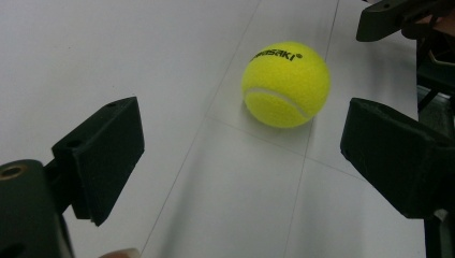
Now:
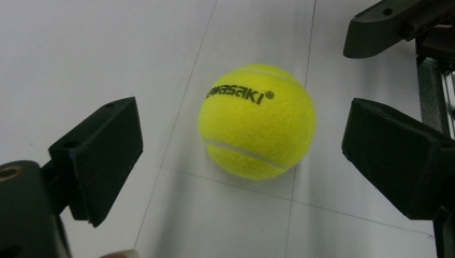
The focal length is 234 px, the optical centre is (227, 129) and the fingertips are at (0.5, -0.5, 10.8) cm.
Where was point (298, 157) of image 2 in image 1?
[315, 106]
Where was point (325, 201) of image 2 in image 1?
[333, 160]
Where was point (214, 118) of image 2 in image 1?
[257, 71]
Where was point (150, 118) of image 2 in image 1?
[200, 81]
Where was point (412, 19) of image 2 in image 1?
[403, 13]
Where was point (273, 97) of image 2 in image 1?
[301, 57]
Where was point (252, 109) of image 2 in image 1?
[286, 63]
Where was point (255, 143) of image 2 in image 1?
[286, 87]
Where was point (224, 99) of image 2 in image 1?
[266, 58]
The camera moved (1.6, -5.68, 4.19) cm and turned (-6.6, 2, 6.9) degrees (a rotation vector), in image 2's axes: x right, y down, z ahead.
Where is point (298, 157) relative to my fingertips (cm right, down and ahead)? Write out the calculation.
Match in image 1: (315, 106)
Lens distortion: small
Without the rotation = (315, 106) rotated by (6.6, -2, -6.9) degrees = (302, 69)
Disparity in y = 69 - 157 = -88 px
Pixels from centre = 69 - 129 = -60 px
Depth = (focal length * move down - pixels from centre * move ahead) / disparity = (234 * (-5.68) - (-60) * 4.19) / (-88) = (-1329.12 - (-251.4)) / (-88) = -1077.72 / (-88) = 12.2 cm
Right of the camera = (x - centre x) * depth / focal length = (298 - 227) * 12.2 / 234 = 3.7 cm
Down from the camera = (y - centre y) * depth / focal length = (157 - 129) * 12.2 / 234 = 1.5 cm
From the fingertips = (right, down, depth) - fingertips = (3.7, 1.5, 12.2) - (0.5, -0.5, 10.8) = (3.2, 2.0, 1.4) cm
Is that point where the fingertips would close? no
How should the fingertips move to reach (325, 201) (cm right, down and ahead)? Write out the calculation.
Match in image 1: (333, 160)
Lens distortion: small
Without the rotation = (333, 160) rotated by (6.6, -2, -6.9) degrees = (324, 120)
Disparity in y = 120 - 201 = -81 px
Pixels from centre = 120 - 129 = -9 px
Depth = (focal length * move down - pixels from centre * move ahead) / disparity = (234 * (-5.68) - (-9) * 4.19) / (-81) = (-1329.12 - (-37.71)) / (-81) = -1291.41 / (-81) = 15.9 cm
Right of the camera = (x - centre x) * depth / focal length = (325 - 227) * 15.9 / 234 = 6.7 cm
Down from the camera = (y - centre y) * depth / focal length = (201 - 129) * 15.9 / 234 = 4.9 cm
From the fingertips = (right, down, depth) - fingertips = (6.7, 4.9, 15.9) - (0.5, -0.5, 10.8) = (6.2, 5.4, 5.1) cm
Is that point where the fingertips would close? no
